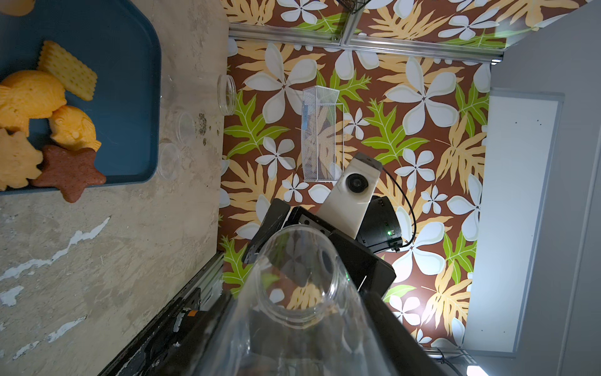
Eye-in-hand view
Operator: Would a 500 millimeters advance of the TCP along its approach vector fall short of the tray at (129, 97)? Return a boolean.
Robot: false
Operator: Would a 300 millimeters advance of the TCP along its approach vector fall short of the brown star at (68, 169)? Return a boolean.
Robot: false
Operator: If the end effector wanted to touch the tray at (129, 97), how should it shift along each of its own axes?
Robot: You'd move 0.24 meters left, 0.06 meters up and 0.25 meters forward.
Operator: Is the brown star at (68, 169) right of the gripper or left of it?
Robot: Left!
